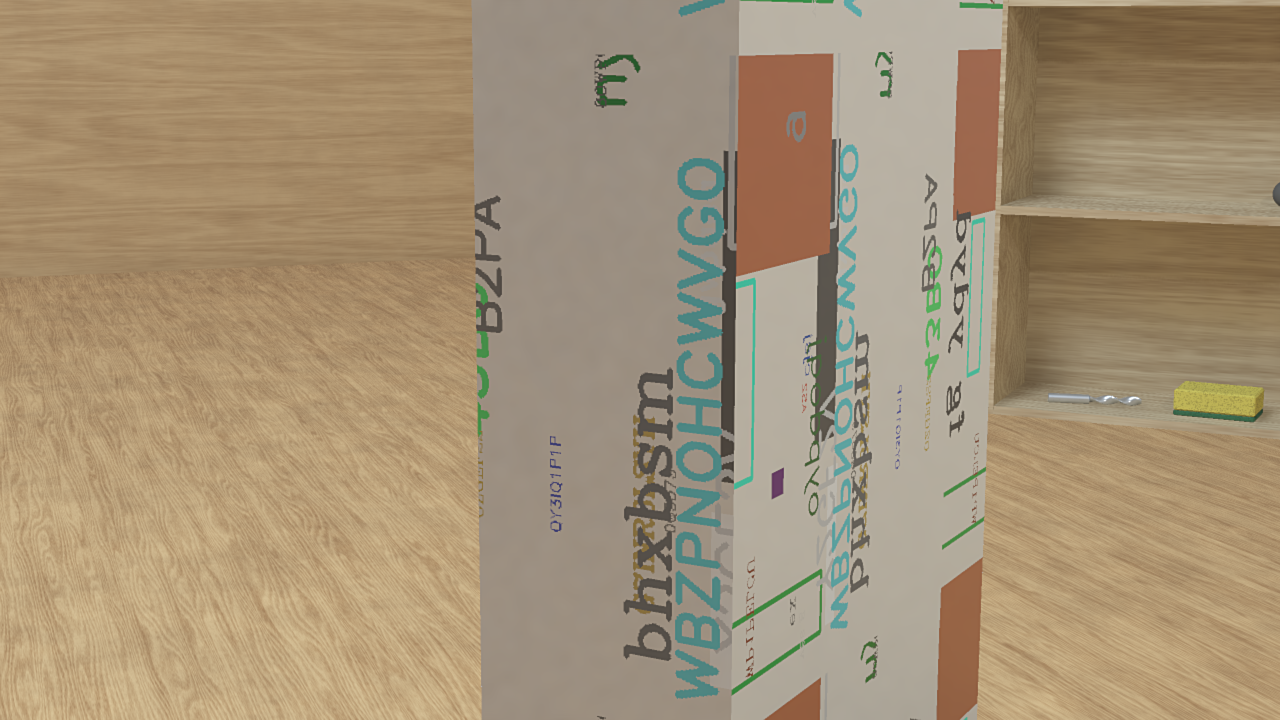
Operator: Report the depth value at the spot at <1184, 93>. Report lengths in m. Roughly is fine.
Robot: 2.2 m
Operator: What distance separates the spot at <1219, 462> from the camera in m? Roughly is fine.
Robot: 2.0 m
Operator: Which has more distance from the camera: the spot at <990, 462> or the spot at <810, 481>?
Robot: The spot at <990, 462>
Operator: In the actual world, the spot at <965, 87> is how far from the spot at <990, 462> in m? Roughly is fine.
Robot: 1.7 m
